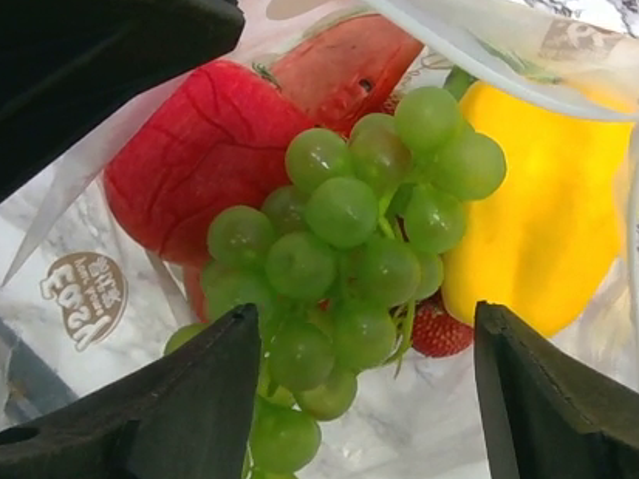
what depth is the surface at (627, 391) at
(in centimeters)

8.4

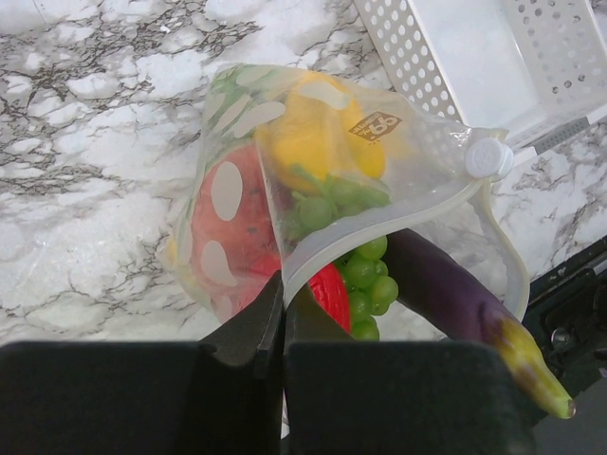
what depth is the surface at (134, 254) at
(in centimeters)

32.6

